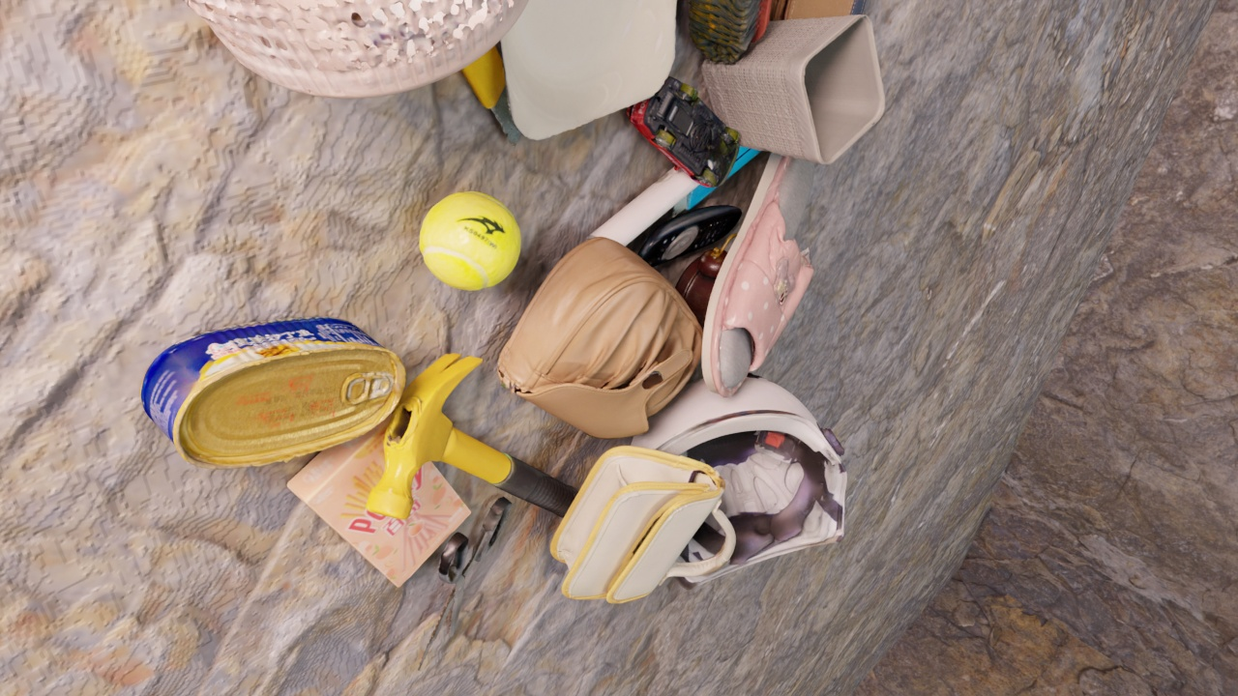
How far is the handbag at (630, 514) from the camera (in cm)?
83.5
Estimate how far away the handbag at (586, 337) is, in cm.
73.1
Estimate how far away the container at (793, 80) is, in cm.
72.2
